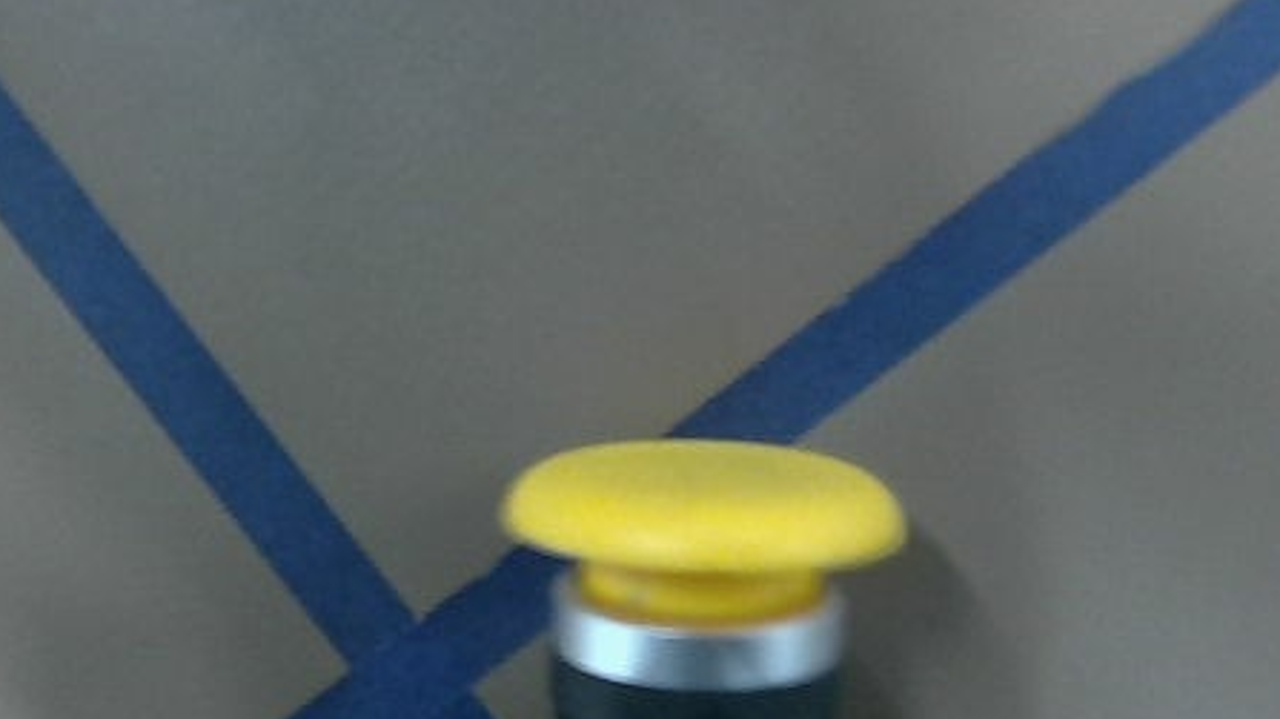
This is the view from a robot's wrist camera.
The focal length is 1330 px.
> Tell me the actual length of the yellow-capped button. (Unit: m) Digits only.
0.04
> What's the camera's distance to the yellow-capped button? (Unit: m) Digits only.
0.12
